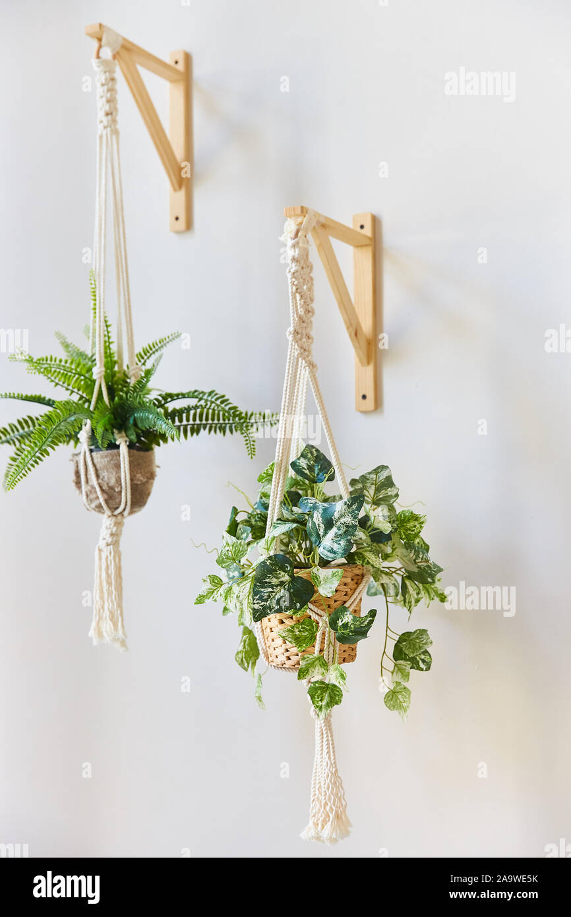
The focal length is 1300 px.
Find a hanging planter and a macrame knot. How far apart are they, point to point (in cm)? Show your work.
Hanging planter: at (324, 564), depth ≈ 174.0 cm
Macrame knot: at (106, 94), depth ≈ 183.8 cm
Gap across the image ≈ 72.5 cm
Depth gap = 183.8 - 174.0 = 9.8 cm
Distance = √(gap across the image² + depth gap²) = √(72.5² + 9.8²) = 73.2 cm
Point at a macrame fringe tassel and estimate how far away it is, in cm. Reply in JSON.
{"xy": [109, 587], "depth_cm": 191.9}
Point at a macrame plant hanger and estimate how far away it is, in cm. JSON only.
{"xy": [288, 450], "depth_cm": 176.8}
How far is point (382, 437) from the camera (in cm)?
200.5
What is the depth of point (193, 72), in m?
2.136
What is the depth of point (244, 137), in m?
2.106
